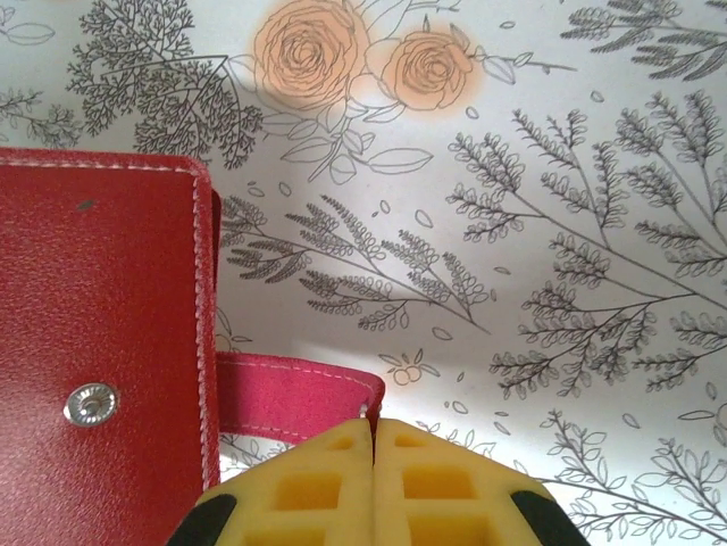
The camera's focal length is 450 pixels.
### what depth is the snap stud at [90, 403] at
8.7 cm.

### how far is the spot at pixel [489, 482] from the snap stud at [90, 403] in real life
7.7 cm.

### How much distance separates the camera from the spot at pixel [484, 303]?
13.9 cm.

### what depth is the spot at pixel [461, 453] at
7.4 cm.

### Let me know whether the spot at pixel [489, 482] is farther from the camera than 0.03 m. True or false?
True.

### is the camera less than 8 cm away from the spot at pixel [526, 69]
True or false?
False.

